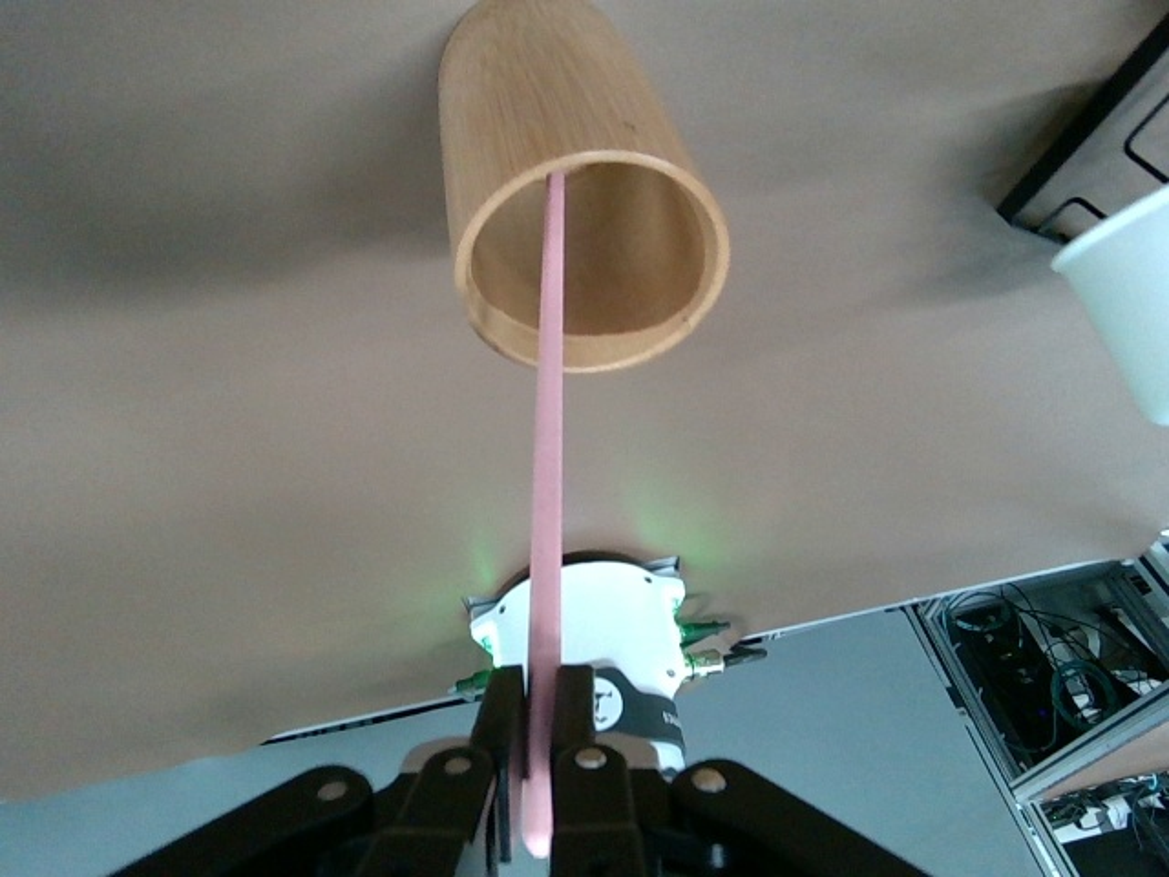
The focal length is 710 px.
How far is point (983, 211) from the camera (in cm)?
37.6
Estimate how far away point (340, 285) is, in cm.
33.9
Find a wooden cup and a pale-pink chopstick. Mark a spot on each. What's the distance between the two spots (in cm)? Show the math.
Wooden cup: pixel (585, 220), depth ≈ 27.1 cm
Pale-pink chopstick: pixel (545, 441), depth ≈ 18.4 cm
Gap across the image ≈ 8.5 cm
Depth gap = 27.1 - 18.4 = 8.7 cm
Total distance = √(gap across the image² + depth gap²) = √(8.5² + 8.7²) = 12.2 cm
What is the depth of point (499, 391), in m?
0.413
